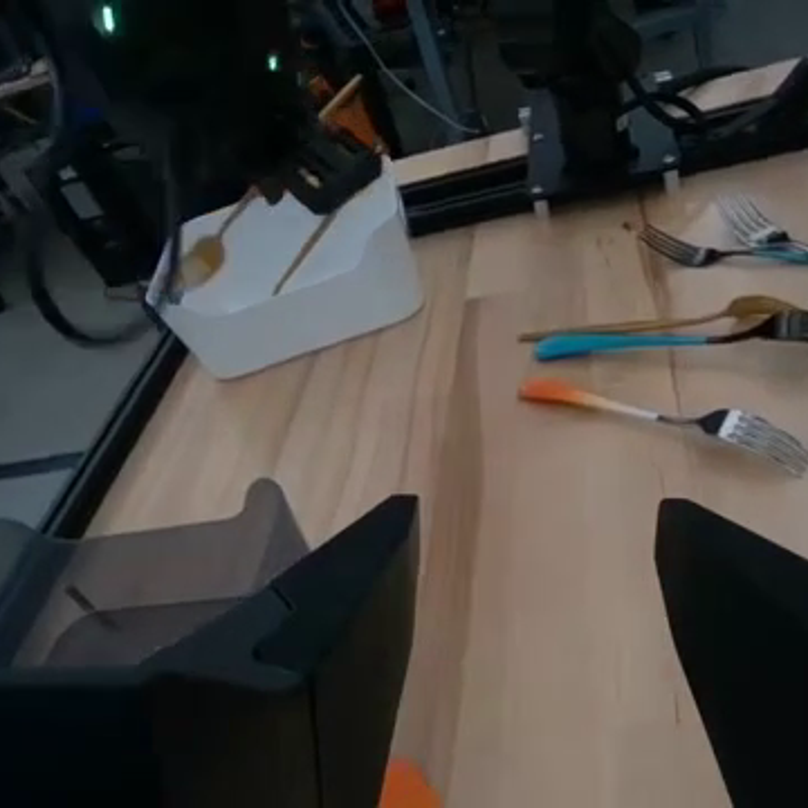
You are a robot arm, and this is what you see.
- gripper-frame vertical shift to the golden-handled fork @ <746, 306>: 3.3 cm down
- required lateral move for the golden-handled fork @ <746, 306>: Right
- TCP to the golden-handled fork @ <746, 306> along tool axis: 32.6 cm
